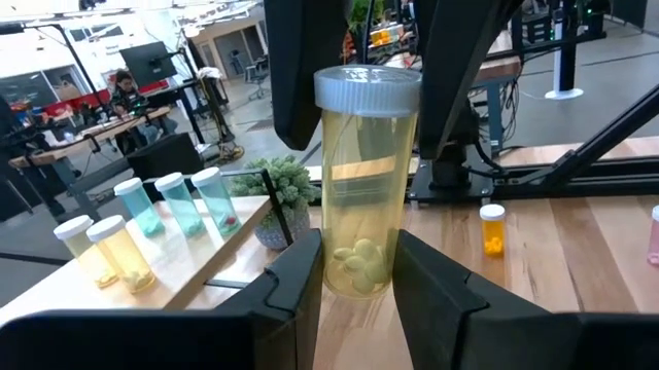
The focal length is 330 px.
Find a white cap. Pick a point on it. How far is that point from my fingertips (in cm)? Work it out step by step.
Where the fingertips would meet: at (362, 245), depth ≈ 11.0 cm
White cap: at (362, 90), depth ≈ 7.5 cm
Ahead = object depth − fingertip depth = 7.5 − 11.0 = -3.5 cm
Right of the fingertips ≈ -0.3 cm
Down from the fingertips ≈ -4.1 cm
Straight-line distance = √(ahead² + right² + down²) = √((-3.5)² + (-0.3)² + (-4.1)²) = 5.4 cm
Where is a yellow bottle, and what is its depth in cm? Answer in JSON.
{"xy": [492, 212], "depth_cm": 38.6}
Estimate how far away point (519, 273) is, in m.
0.37
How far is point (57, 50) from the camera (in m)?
4.02
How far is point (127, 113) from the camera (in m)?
3.60
